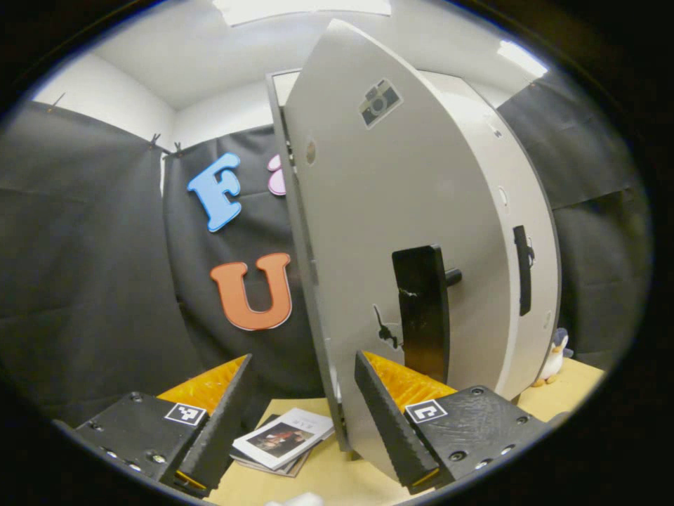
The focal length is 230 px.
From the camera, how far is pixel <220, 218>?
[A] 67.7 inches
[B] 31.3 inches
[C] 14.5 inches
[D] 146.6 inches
[B]
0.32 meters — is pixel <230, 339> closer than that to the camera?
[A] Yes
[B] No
[B]
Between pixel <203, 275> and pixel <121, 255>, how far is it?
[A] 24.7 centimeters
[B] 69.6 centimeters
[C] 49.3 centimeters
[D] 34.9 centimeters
[D]
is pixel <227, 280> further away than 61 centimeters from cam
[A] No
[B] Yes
[B]
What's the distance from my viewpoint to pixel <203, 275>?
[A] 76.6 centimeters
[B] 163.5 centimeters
[A]
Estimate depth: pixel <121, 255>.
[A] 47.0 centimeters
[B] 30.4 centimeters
[A]
